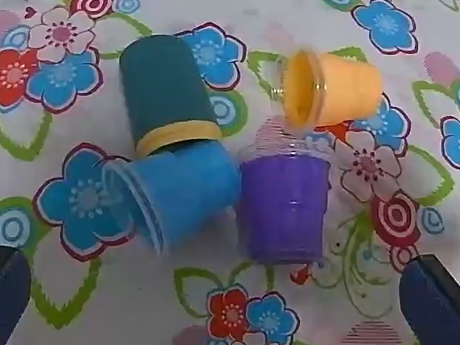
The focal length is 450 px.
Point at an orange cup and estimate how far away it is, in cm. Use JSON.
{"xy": [322, 86], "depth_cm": 34.1}
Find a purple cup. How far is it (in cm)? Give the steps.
Position in the image: (282, 207)
Edge pixels: (239, 200), (327, 206)
Apparent size = √((327 - 239)² + (206 - 200)²) = 88 px
True size ≈ 6.2 cm
Depth = focal length × true size / apparent size = 450 × 6.2 / 88 = 31.7 cm
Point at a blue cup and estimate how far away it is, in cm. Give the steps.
Position in the image: (169, 191)
Edge pixels: (164, 148), (186, 237)
Apparent size = √((186 - 164)² + (237 - 148)²) = 92 px
True size ≈ 6.3 cm
Depth = focal length × true size / apparent size = 450 × 6.3 / 92 = 30.8 cm
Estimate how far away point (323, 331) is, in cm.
30.2
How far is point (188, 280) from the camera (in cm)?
31.5
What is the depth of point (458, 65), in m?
0.47
